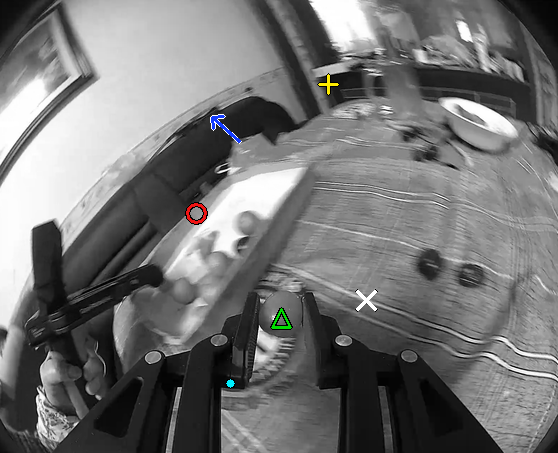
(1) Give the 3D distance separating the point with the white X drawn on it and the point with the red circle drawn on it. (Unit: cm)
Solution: 31.2
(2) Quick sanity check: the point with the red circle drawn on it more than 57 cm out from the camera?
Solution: no
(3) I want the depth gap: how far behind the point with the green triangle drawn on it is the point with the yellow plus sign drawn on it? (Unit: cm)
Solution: 101.0
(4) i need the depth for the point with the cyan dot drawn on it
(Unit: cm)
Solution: 5.8
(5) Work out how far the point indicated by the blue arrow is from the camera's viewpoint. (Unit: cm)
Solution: 113.5
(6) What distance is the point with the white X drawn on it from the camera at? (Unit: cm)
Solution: 17.0
